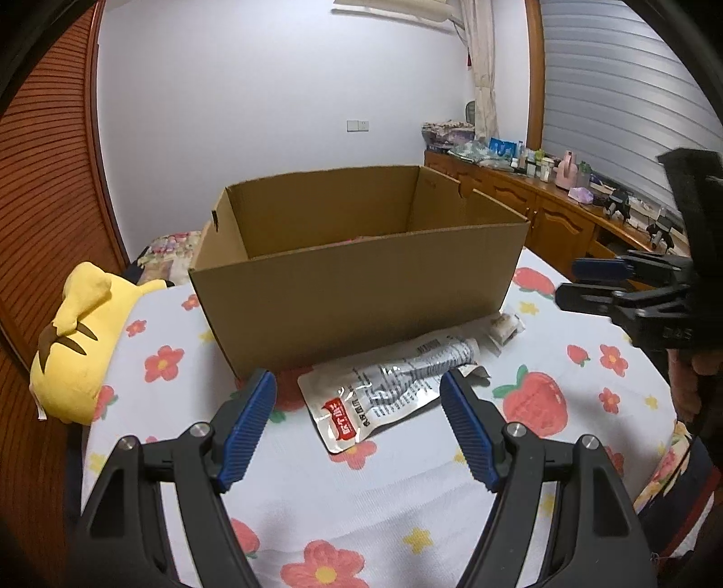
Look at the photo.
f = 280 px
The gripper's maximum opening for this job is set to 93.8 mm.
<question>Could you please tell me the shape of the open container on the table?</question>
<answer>It is a rectangular box with an open top.</answer>
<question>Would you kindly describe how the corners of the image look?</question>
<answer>Dark and rounded off.</answer>
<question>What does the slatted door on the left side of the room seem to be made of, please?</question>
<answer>It seems to be made of reddish-brown wood.</answer>
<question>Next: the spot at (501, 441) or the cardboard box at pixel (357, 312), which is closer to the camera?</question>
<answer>the spot at (501, 441)</answer>
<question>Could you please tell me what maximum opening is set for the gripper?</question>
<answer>93.8 mm</answer>
